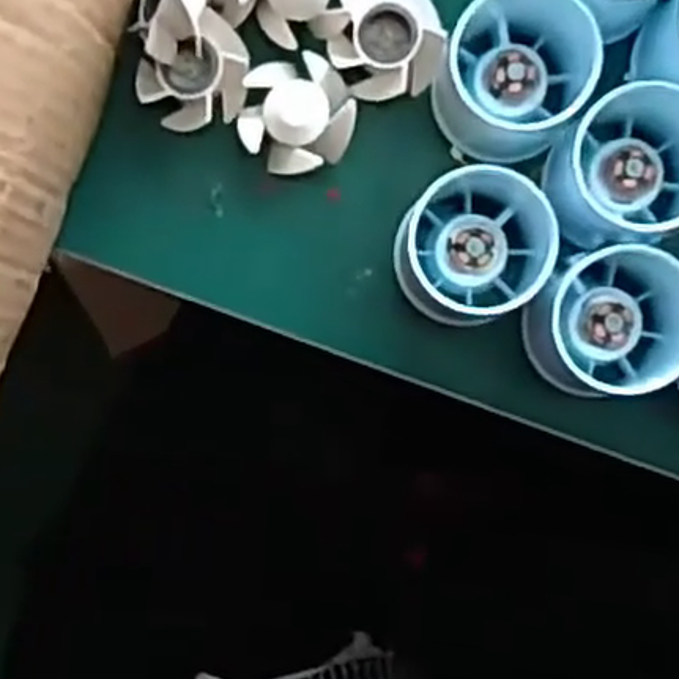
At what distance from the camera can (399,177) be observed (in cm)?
43.1

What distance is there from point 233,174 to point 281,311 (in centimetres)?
5.7

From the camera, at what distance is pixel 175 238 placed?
16.49 inches

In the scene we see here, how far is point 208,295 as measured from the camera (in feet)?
1.389

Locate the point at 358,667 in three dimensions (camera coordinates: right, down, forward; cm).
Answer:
(1.0, 17.8, 57.6)

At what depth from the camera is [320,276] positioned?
1.407ft

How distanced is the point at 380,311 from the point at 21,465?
482 millimetres

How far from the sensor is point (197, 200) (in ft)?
1.374

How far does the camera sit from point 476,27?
0.421 metres

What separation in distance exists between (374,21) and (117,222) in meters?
0.126

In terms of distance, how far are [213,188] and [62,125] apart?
6.4 centimetres

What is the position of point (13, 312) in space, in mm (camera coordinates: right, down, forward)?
(-124, -10, 402)

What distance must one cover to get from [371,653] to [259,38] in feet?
1.129

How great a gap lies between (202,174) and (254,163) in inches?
0.82

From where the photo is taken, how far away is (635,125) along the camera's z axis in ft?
1.369

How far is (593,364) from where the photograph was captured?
0.412 metres

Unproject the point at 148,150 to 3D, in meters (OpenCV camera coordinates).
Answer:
(-0.074, -0.073, 0.415)

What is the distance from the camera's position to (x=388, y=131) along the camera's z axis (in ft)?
1.398
